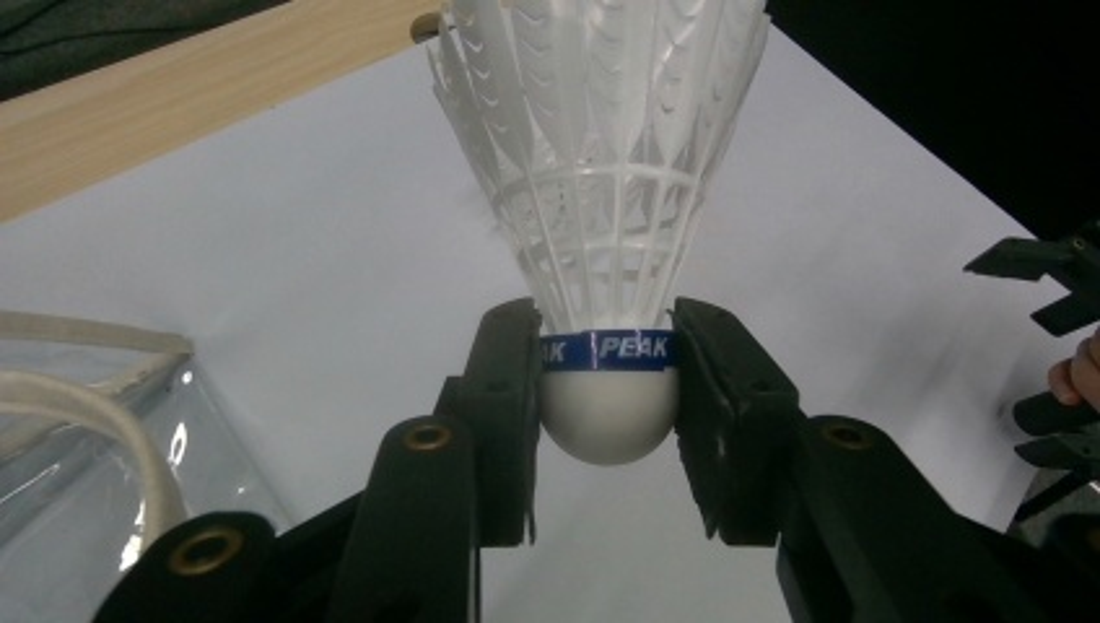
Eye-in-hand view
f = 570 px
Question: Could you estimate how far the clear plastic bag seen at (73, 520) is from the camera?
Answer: Seen from the camera, the clear plastic bag seen at (73, 520) lies at a depth of 249 mm.

